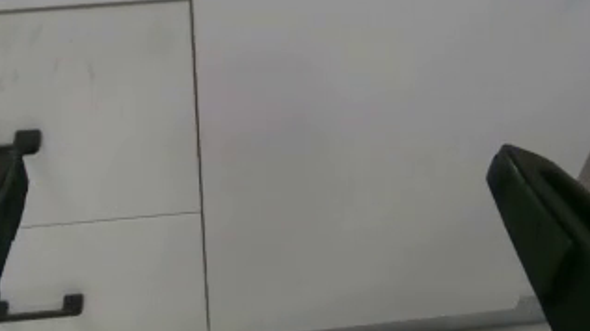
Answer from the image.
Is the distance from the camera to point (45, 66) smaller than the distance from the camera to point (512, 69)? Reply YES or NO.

YES

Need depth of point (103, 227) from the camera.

Roughly 58.1 centimetres

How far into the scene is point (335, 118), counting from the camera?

Roughly 56.0 centimetres

